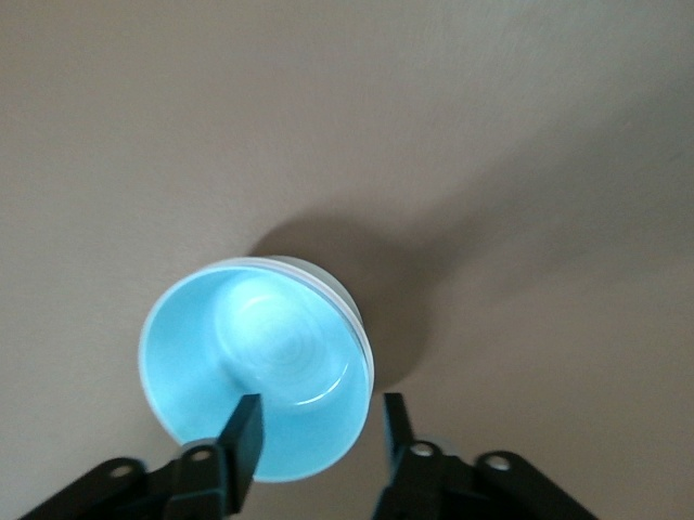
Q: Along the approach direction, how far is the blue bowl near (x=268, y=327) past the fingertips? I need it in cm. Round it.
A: Approx. 8 centimetres.
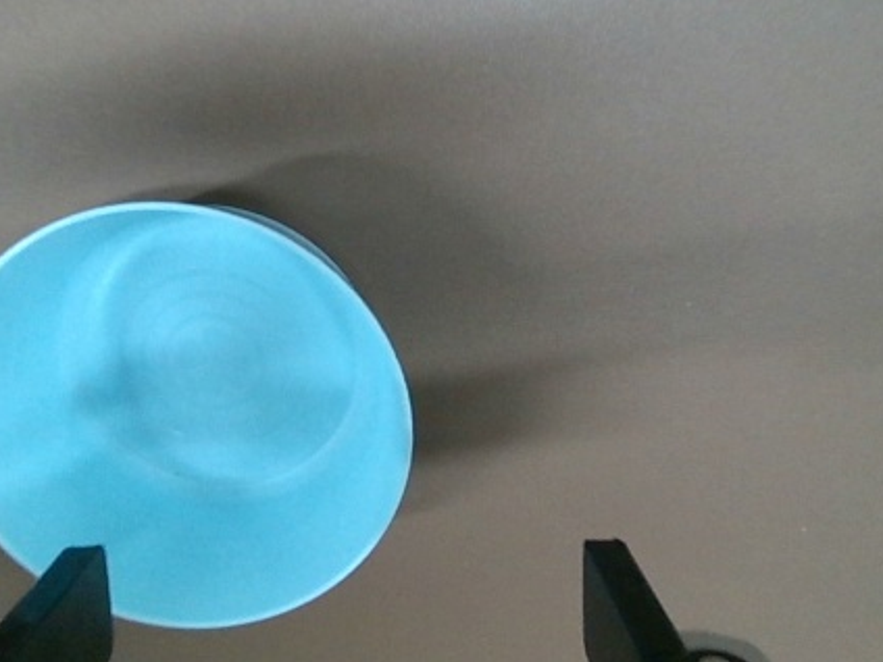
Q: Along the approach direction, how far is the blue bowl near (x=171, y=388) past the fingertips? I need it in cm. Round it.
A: Approx. 9 centimetres.
